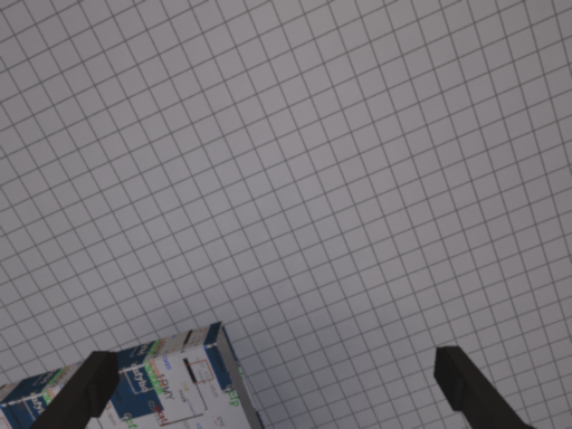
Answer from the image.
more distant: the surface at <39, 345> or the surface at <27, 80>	the surface at <39, 345>
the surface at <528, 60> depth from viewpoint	24 cm
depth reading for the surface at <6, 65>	25 cm
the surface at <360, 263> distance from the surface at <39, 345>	23 cm
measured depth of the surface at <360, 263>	27 cm
